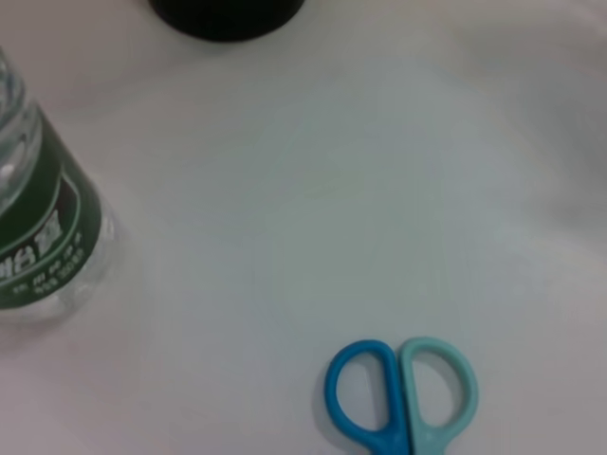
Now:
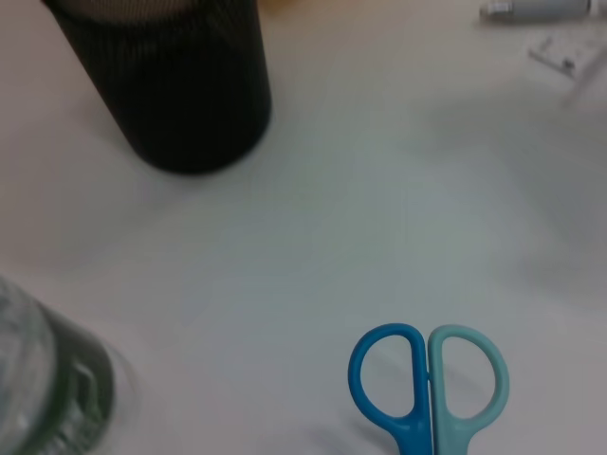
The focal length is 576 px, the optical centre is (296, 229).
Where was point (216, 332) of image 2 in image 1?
[218, 204]
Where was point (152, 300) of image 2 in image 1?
[150, 161]
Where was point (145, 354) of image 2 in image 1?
[135, 216]
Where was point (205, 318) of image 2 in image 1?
[207, 188]
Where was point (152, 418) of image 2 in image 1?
[134, 283]
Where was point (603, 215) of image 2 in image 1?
out of view
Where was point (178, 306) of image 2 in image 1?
[179, 172]
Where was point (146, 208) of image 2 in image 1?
[156, 64]
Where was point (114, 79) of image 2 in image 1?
out of view
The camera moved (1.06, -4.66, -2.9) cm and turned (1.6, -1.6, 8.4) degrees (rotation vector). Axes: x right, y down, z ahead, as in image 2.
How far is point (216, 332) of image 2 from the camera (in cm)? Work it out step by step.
Same point in image 1: (218, 204)
Lens distortion: small
Corrected for the turn = (218, 204) rotated by (-1.6, 1.6, -8.4) degrees = (233, 231)
Disparity in y = 231 − 332 = -101 px
Pixels from centre = 231 − 229 = 2 px
Depth = (focal length × move down − pixels from centre × move ahead) / disparity = (576 × (-4.66) − 2 × (-2.9)) / (-101) = (-2684.16 − (-5.8)) / (-101) = -2678.36 / (-101) = 26.5 cm
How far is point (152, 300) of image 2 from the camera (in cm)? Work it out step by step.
Same point in image 1: (150, 161)
Lens distortion: small
Corrected for the turn = (150, 161) rotated by (-1.6, 1.6, -8.4) degrees = (160, 198)
Disparity in y = 198 − 300 = -102 px
Pixels from centre = 198 − 229 = -31 px
Depth = (focal length × move down − pixels from centre × move ahead) / disparity = (576 × (-4.66) − (-31) × (-2.9)) / (-102) = (-2684.16 − 89.9) / (-102) = -2774.06 / (-102) = 27.2 cm
